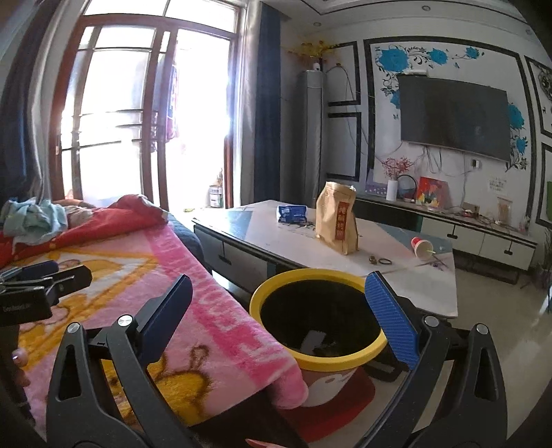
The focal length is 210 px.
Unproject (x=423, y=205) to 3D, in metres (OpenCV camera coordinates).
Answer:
(1.405, -0.136, 1.668)

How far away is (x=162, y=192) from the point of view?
66.18 inches

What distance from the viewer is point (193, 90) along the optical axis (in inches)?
82.88

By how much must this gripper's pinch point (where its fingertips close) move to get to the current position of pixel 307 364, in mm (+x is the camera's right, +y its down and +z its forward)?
(42, 163, 113)

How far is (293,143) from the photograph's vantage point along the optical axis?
228.5 centimetres

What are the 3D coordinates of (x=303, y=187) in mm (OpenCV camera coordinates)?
(311, -357, 2355)

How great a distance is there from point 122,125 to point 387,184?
2547 millimetres

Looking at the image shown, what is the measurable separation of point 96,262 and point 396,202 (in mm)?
2081

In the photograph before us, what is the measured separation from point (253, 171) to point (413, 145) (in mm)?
1658

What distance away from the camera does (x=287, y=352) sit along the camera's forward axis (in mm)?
218

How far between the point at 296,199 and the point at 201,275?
2.131 meters

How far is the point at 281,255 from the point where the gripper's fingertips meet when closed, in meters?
0.633

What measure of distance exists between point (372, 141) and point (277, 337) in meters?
2.217

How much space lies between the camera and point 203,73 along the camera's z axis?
6.712 feet

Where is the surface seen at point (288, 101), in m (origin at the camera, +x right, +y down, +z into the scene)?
(0.139, -1.344, 2.150)

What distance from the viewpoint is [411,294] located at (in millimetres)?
494

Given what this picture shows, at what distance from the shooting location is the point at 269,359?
20.0cm

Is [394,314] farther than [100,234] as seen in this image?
No

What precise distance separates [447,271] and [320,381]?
656mm

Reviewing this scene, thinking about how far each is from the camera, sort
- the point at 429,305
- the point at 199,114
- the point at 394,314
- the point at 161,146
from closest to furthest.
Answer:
the point at 394,314, the point at 429,305, the point at 161,146, the point at 199,114

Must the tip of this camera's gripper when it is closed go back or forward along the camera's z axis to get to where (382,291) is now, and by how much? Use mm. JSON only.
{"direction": "back", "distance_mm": 39}

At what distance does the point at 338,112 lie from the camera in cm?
222.9

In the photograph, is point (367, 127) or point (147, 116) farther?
point (367, 127)

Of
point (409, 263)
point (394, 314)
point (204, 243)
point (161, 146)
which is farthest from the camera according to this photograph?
point (161, 146)

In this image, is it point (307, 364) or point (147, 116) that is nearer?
point (307, 364)

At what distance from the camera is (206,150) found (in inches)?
103.12

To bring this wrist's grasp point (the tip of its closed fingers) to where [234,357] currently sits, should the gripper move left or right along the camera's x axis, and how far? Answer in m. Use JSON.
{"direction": "left", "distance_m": 0.047}
